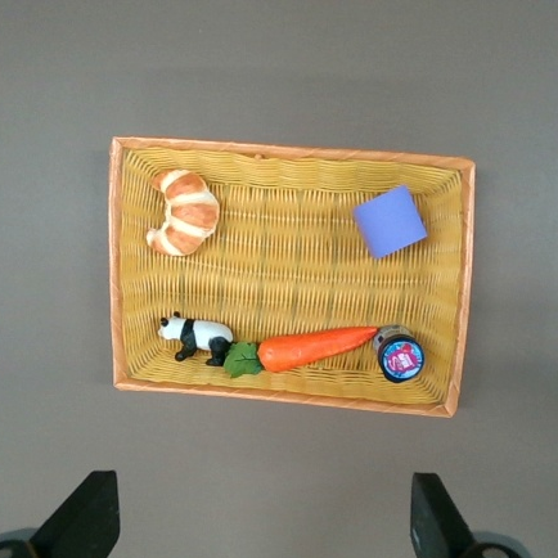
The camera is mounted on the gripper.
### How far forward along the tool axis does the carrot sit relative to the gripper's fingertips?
About 42.6 centimeters.

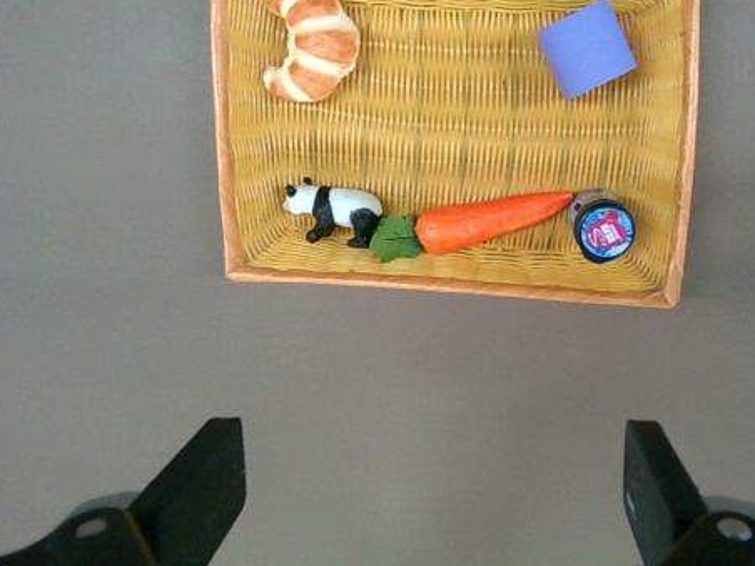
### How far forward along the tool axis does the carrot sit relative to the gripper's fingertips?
About 41.7 centimeters.

